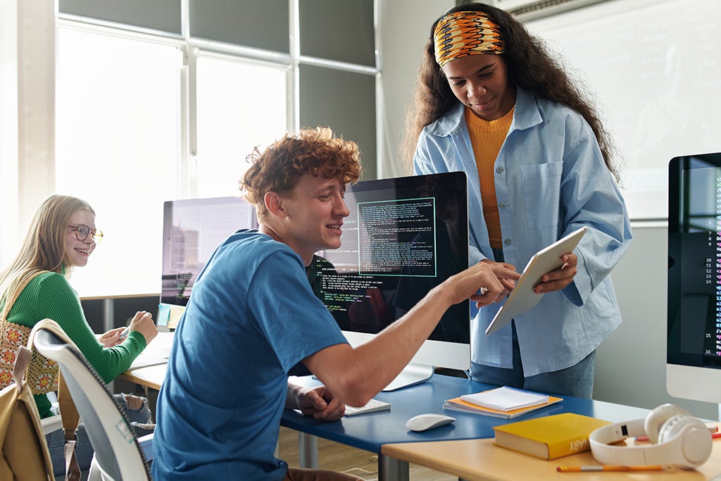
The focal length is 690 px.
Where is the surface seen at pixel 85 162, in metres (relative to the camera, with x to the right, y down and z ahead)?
(-1.57, -0.45, 3.94)

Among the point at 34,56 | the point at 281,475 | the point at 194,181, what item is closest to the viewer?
the point at 281,475

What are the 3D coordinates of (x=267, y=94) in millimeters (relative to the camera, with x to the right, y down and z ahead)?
(-642, -1003, 4738)

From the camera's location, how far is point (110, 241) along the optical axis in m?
3.99

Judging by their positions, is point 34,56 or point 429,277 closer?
point 429,277

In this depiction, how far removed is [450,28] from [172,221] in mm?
1402

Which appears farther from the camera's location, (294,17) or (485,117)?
(294,17)

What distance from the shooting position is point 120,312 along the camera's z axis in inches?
142

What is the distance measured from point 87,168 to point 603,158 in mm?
2988

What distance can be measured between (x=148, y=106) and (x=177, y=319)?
2.03 metres

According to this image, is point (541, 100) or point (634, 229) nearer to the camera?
point (541, 100)

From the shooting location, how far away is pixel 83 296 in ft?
11.6

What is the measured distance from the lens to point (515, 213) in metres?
1.86

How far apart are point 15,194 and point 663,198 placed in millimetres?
3374

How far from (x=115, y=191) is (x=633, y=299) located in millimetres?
3006

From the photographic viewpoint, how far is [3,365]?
2.11 metres

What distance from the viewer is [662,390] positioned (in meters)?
3.63

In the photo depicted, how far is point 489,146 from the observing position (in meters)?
1.95

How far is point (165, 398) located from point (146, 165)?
3.07 meters

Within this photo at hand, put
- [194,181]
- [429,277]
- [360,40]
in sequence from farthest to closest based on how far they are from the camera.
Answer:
1. [360,40]
2. [194,181]
3. [429,277]

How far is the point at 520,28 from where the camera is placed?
196 centimetres

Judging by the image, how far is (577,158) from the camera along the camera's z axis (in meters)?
1.82

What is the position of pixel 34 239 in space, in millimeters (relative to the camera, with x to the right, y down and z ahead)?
(-1115, -2, 2354)
